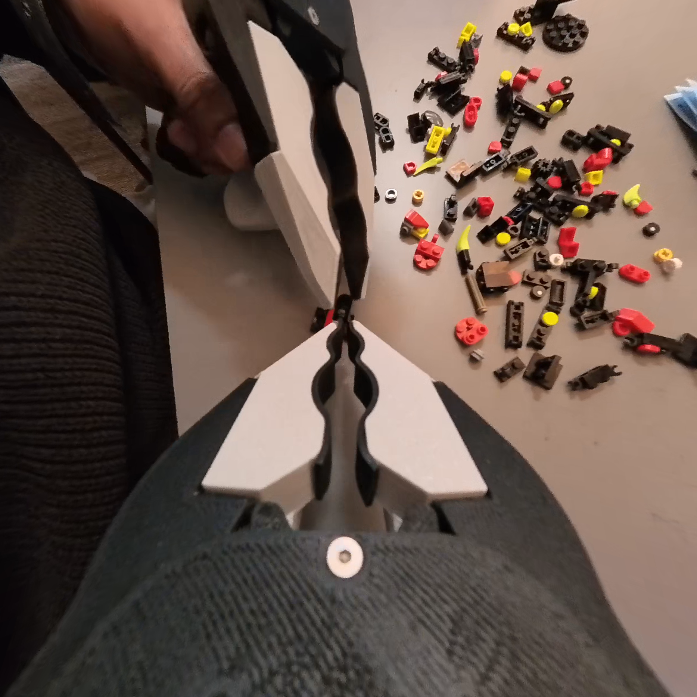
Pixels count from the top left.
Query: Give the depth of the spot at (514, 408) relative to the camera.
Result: 171 millimeters.
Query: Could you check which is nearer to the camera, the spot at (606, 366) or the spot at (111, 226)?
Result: The spot at (606, 366).
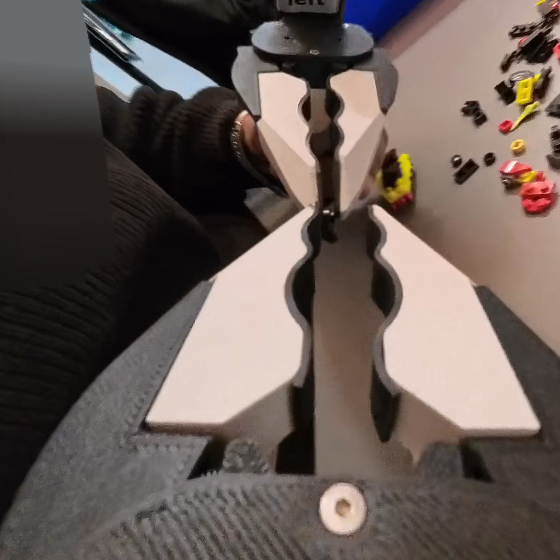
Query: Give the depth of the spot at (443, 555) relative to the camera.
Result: 47 millimeters.
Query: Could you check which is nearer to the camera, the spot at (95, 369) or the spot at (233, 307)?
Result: The spot at (233, 307).
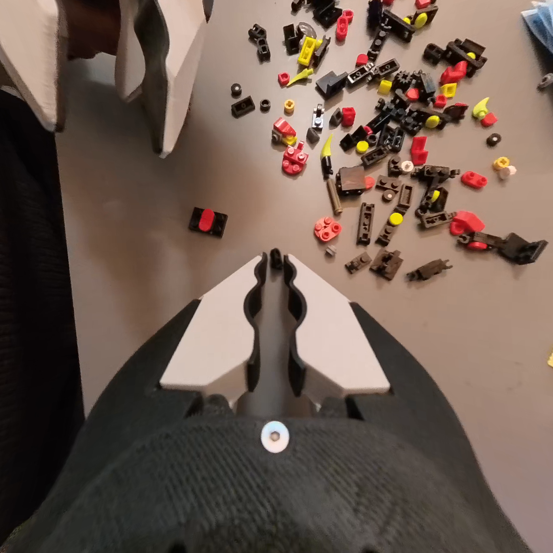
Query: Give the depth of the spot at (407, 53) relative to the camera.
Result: 177 millimeters.
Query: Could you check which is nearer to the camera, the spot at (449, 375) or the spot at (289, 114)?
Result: The spot at (449, 375).
